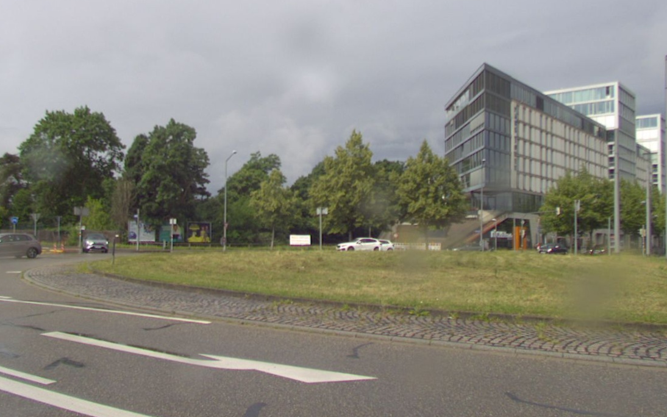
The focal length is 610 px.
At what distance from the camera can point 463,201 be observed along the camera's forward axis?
69476 mm

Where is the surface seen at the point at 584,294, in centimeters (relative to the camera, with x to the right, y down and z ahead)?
(476, 161, 1235)

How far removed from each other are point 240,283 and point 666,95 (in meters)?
20.8

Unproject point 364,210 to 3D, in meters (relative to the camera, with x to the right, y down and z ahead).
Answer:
(3.20, 0.14, 66.92)

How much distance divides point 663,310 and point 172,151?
67.6 m

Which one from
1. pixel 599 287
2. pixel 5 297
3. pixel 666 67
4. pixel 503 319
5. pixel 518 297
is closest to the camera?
pixel 503 319

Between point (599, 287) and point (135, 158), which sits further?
point (135, 158)

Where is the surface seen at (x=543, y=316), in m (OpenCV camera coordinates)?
(3.06, 1.54, 9.44)

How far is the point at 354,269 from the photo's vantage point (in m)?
20.1

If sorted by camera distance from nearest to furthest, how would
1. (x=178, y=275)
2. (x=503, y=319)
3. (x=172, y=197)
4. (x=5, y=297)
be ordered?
1. (x=503, y=319)
2. (x=5, y=297)
3. (x=178, y=275)
4. (x=172, y=197)

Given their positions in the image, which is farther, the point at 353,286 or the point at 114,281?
the point at 114,281

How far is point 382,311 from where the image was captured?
10.3m

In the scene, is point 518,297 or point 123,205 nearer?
point 518,297

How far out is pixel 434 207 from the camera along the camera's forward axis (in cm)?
6840

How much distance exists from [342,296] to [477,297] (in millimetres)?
2641

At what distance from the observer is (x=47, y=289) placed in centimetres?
1394

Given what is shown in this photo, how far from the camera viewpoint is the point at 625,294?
13190 mm

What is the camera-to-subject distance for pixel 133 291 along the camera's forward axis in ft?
44.4

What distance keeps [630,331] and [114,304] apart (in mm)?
8671

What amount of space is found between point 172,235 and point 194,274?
61164 millimetres

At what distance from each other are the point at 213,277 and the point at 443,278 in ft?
20.6

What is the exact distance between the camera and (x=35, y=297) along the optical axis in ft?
41.2

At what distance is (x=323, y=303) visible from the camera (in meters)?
10.9
